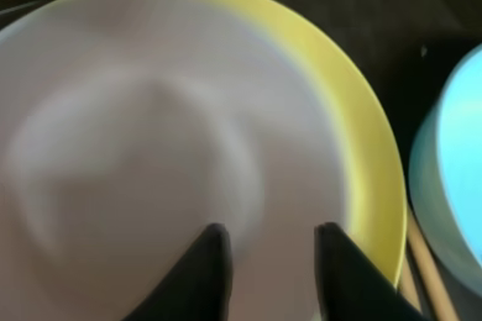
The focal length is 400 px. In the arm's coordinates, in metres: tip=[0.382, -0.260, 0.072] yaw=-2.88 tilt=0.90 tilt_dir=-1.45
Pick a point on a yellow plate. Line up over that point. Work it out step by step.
Yellow plate: pixel (370, 154)
Spot straight below the gripper: (231, 260)
Gap right in the picture ≈ 0.057 m
Gap up in the picture ≈ 0.044 m
Picture right, in the arm's axes = (cos(yaw), sin(yaw)) = (cos(-2.88), sin(-2.88)) = (-0.966, -0.259)
Picture up, in the arm's axes = (-sin(yaw), cos(yaw)) = (0.259, -0.966)
Move = gap right × picture right + gap up × picture up = 0.057 × (-0.966, -0.259) + 0.044 × (0.259, -0.966) = (-0.044, -0.057) m
New position = tip + move = (0.382, -0.260) + (-0.044, -0.057) = (0.338, -0.317) m
Length of the move = √((-0.044)² + (-0.057)²) = 0.072 m
Lined up to begin with (within 0.02 m)? 0.072 ≥ 0.02, so no
